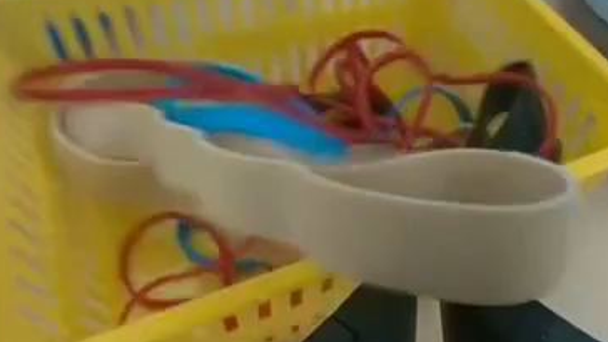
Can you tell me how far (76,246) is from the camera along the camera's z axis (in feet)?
0.508

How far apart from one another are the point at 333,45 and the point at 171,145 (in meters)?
0.082

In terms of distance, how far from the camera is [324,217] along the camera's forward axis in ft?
0.272

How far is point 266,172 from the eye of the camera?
0.096 m

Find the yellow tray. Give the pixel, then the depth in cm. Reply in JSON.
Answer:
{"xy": [547, 55], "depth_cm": 14.7}

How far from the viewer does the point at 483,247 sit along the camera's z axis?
72 millimetres

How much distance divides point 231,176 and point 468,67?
10.7 centimetres

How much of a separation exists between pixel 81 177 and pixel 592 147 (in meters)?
0.138

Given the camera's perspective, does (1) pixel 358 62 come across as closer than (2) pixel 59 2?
No

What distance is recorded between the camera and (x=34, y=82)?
0.517ft

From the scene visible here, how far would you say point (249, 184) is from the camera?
101 millimetres

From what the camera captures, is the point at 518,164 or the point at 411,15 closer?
the point at 518,164

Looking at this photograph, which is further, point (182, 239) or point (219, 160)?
point (182, 239)

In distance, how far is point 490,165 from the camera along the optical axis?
3.58 inches

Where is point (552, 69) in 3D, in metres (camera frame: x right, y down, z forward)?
(0.070, -0.029, 0.145)

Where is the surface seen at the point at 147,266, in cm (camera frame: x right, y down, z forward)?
(-4.4, 2.7, 16.2)

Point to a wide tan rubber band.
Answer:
(344, 197)

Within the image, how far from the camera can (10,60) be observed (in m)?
0.159
